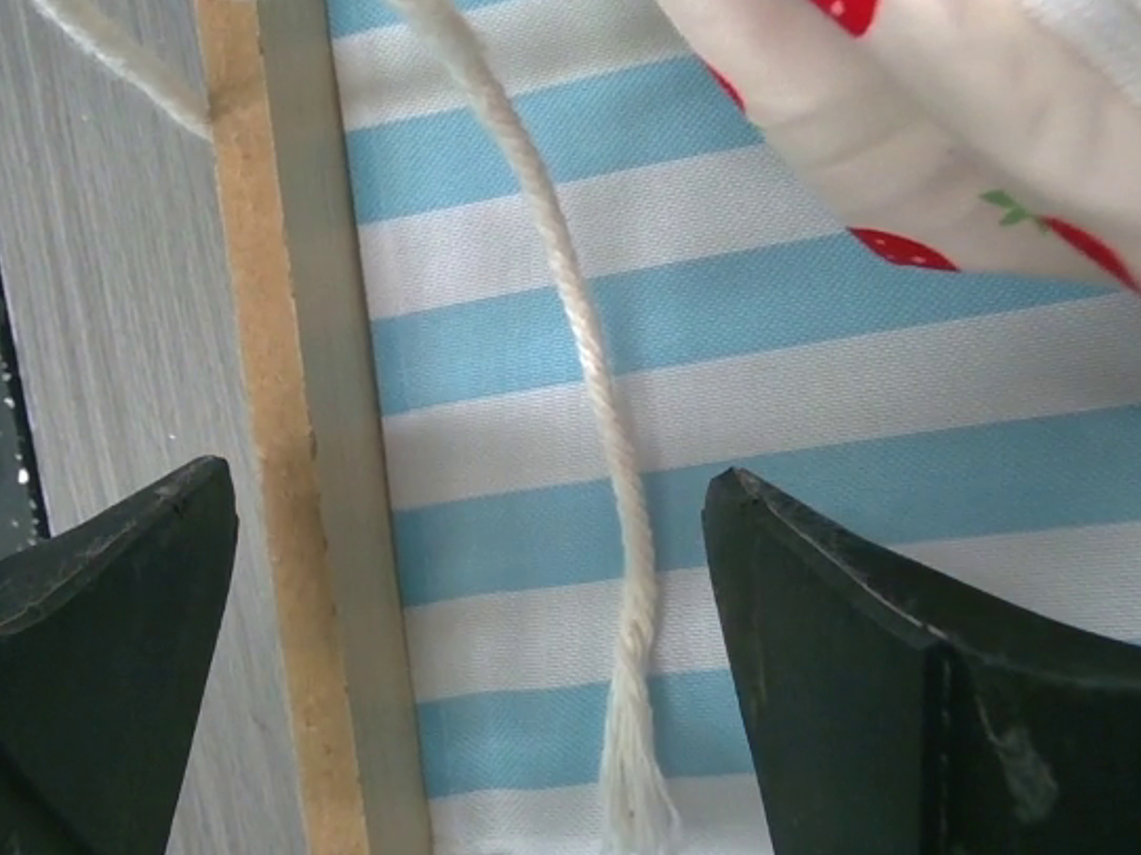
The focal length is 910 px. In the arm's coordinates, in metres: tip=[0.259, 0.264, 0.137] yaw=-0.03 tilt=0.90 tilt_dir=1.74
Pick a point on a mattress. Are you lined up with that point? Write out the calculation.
Mattress: pixel (990, 413)
Where the gripper would land if lowered straight down: (509, 469)
Offset right in the picture ~ 0.088 m
Offset up in the picture ~ 0.013 m
Picture right, in the arm's axes = (cos(yaw), sin(yaw)) = (cos(-0.03), sin(-0.03)) = (1.000, -0.030)
Picture up, in the arm's axes = (-sin(yaw), cos(yaw)) = (0.030, 1.000)
Move = offset right * picture right + offset up * picture up = 0.088 * (1.000, -0.030) + 0.013 * (0.030, 1.000) = (0.088, 0.010) m
Target = tip + move = (0.259, 0.264) + (0.088, 0.010) = (0.347, 0.274) m
Length of the move = sqrt(0.088**2 + 0.010**2) = 0.089 m
Lined up (within 0.02 m)? 0.089 >= 0.02, so no
